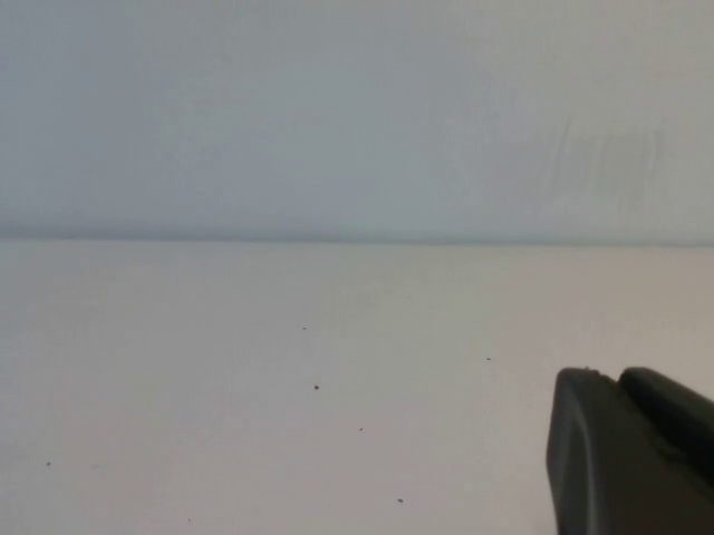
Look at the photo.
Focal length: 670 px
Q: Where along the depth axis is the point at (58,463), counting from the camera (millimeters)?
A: It's 391 mm away.
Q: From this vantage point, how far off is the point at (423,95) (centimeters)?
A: Roughly 65.5 cm.
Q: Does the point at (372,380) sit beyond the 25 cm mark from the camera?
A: yes
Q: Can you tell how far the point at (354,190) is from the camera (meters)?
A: Close to 0.698 m.
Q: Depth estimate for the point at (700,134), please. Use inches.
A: Maybe 27.0 in.
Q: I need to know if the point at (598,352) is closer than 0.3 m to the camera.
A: no
